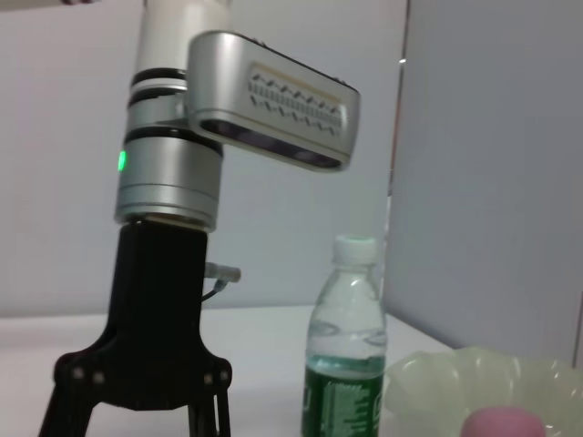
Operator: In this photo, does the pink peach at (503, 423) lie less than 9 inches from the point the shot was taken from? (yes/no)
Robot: No
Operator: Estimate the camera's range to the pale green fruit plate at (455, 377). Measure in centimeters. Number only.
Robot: 52.7
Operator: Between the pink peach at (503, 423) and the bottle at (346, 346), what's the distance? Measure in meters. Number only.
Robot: 0.136
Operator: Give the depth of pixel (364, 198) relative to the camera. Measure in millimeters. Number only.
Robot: 908
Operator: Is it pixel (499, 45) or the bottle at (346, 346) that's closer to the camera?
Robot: bottle at (346, 346)
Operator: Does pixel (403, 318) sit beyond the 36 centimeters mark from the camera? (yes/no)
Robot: Yes
